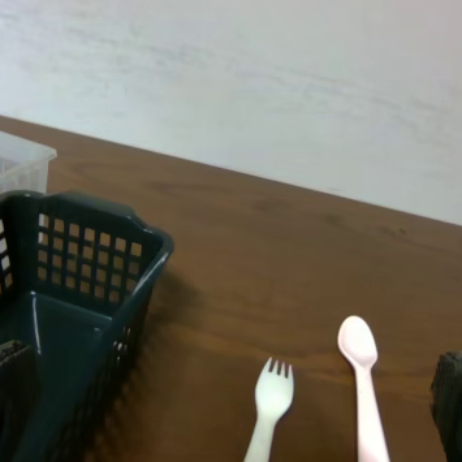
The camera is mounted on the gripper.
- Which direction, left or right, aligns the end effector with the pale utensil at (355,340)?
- right
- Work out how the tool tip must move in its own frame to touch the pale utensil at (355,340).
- right: 0.102 m, down: 0.162 m and forward: 0.209 m
